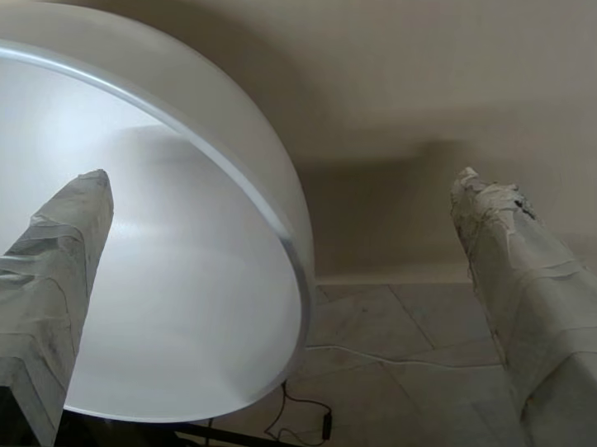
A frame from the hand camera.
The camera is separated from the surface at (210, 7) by 0.136 m.
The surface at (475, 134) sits 0.156 m from the camera.
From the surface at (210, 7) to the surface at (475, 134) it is 0.081 m.
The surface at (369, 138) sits 0.160 m from the camera.
